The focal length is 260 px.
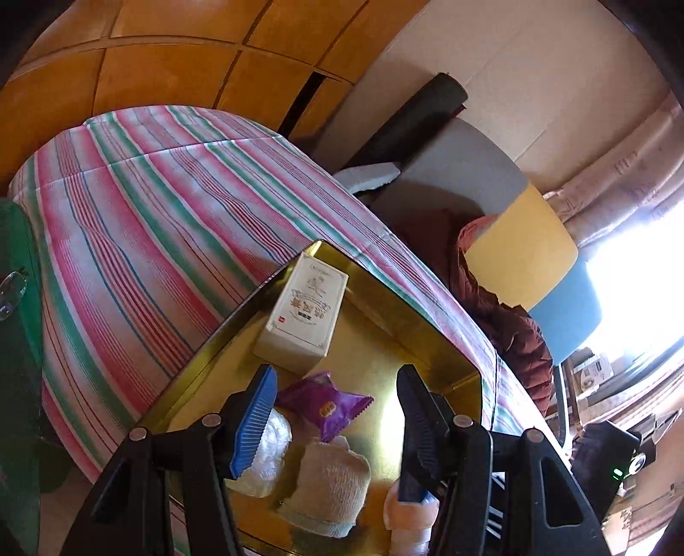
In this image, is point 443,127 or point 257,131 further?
point 443,127

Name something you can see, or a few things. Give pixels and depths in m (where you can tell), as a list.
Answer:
- beige gauze roll (329,488): 0.142 m
- purple snack packet (327,404): 0.186 m
- gold tin (432,342): 0.308 m
- striped cloth (141,231): 0.215 m
- orange tiled floor (171,56)
- clear wrapped ball (267,453)

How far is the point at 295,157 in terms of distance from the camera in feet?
1.562

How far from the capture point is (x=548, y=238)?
0.751 meters

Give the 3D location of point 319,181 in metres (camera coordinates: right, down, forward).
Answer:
(-0.031, -0.222, 0.466)

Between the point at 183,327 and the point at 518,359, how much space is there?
80.6 centimetres

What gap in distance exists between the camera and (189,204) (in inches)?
10.65

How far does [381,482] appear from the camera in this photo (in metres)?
0.205

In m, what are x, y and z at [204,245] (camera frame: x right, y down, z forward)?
(-0.142, -0.057, 0.255)

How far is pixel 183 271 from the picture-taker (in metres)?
0.224

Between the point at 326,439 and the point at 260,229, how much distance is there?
25.1cm

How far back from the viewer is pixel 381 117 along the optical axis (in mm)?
1021

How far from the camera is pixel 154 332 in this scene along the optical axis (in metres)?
0.179

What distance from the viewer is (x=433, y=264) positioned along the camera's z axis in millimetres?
706

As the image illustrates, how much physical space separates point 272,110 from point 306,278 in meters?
0.882

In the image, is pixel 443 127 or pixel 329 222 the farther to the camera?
pixel 443 127

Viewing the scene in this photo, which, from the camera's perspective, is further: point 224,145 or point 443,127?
point 443,127

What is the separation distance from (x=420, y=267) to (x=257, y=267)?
0.320m
